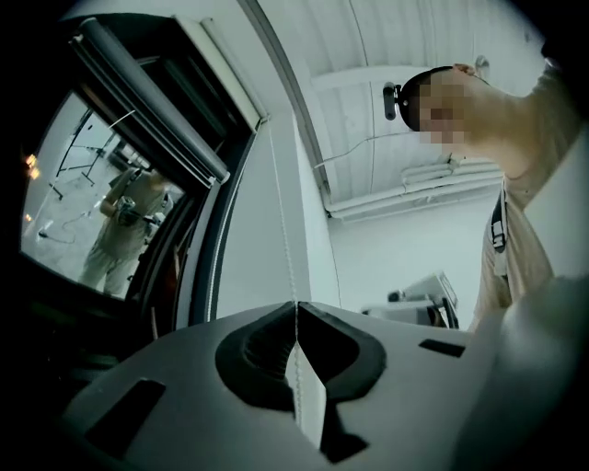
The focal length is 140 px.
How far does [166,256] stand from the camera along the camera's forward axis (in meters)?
0.346

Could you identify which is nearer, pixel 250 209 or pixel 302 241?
pixel 302 241

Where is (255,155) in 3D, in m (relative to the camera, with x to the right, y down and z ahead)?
(-0.178, -0.364, 0.569)

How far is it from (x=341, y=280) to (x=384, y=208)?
3.899 feet

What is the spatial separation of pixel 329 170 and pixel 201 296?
149.0 centimetres

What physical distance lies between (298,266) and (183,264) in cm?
27.7

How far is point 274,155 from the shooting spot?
0.495m

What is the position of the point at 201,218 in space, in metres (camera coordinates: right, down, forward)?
(-0.261, -0.047, 0.346)

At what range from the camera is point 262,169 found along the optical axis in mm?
479

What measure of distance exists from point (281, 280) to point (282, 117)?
929mm

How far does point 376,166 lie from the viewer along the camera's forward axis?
1.496 meters

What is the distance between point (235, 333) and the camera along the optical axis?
0.199ft

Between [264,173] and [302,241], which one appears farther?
[264,173]

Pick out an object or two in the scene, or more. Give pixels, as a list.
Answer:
- blind (152, 107)
- bead cord (283, 229)

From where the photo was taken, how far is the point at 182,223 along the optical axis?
0.383 m

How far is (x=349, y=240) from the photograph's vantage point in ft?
6.046

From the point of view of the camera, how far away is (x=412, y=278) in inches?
53.12

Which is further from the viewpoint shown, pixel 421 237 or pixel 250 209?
pixel 421 237
